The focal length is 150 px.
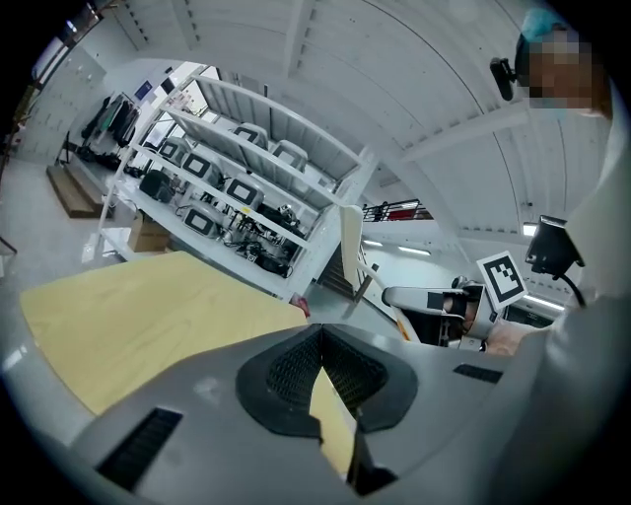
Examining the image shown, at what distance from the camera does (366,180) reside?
1.62 m

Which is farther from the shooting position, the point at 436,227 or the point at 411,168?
the point at 436,227

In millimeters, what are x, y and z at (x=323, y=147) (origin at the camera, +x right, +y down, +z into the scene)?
(49, -960, 1207)

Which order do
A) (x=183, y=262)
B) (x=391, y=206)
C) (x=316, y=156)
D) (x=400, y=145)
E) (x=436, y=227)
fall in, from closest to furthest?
(x=183, y=262), (x=316, y=156), (x=400, y=145), (x=436, y=227), (x=391, y=206)

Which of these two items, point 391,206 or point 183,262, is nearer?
point 183,262

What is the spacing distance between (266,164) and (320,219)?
2.471 feet

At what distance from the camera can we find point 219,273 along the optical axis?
54.5 cm

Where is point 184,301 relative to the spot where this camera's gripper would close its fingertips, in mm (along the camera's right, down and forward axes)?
(-343, 71, 181)

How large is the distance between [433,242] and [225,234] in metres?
4.82

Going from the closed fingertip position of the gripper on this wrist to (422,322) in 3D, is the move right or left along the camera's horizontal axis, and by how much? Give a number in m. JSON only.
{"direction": "right", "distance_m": 0.134}

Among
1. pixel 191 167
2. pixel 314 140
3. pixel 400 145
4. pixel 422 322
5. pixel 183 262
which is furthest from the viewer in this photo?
pixel 400 145

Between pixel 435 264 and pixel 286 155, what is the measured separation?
182.65 inches

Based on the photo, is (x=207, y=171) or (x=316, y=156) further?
(x=316, y=156)

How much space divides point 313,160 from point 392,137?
125.7 centimetres

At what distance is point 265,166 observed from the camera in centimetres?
121.7

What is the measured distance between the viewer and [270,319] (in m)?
0.46

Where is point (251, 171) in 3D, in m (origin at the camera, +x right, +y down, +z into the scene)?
(-0.732, -0.890, 1.447)

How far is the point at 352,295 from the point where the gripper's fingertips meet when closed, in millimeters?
4428

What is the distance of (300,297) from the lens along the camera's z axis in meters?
1.48

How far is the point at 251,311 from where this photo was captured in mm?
440

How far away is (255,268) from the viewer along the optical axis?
1.21 metres

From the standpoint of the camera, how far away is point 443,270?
341.1cm

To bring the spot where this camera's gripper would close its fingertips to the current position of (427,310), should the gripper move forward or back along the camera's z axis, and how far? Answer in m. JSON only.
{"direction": "forward", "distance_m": 0.045}

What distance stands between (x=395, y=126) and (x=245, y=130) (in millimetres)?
1782

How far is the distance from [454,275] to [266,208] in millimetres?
4492

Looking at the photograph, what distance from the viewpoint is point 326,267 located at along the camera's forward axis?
3.86 m

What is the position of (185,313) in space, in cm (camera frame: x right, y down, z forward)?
(-30.4, 14.0, 26.1)
